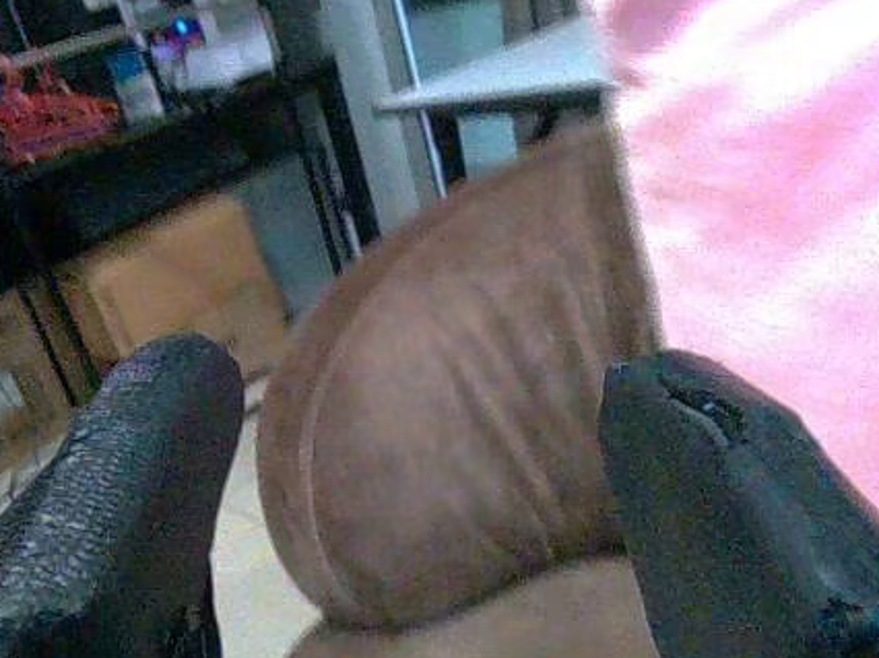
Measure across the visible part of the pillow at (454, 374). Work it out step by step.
True span: about 32.3 cm
Opposite edges: (399, 232), (533, 574)
Span in the image = sqrt((533 - 399)^2 + (574 - 232)^2) = 367 px
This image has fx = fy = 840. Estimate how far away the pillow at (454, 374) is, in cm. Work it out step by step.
Distance = focal length * true span / span in the image = 840 * 32.3 / 367 = 73.9 cm
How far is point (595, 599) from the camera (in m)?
0.686
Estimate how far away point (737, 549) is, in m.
0.070
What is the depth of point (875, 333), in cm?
22.2
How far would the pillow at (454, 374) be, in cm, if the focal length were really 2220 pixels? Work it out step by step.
Distance = focal length * true span / span in the image = 2220 * 32.3 / 367 = 195.4 cm
